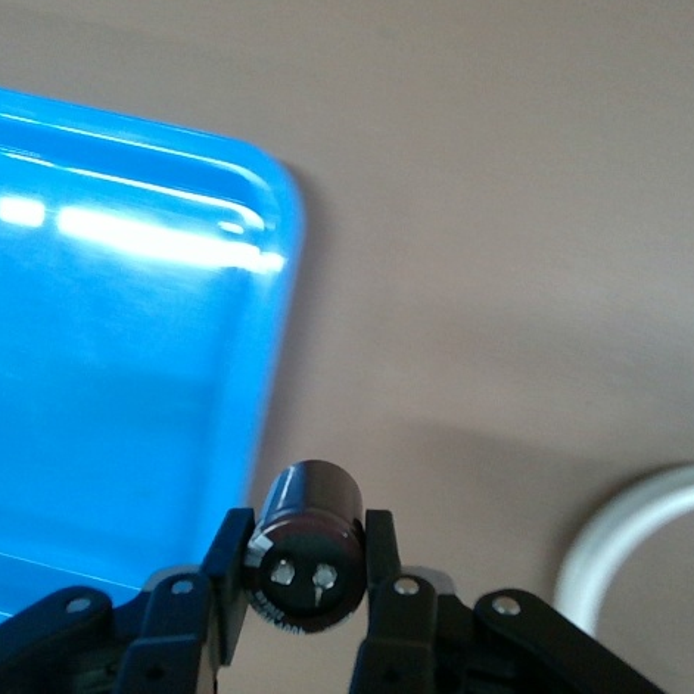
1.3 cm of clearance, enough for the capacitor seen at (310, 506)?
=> No.
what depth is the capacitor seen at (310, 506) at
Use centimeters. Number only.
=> 14.2
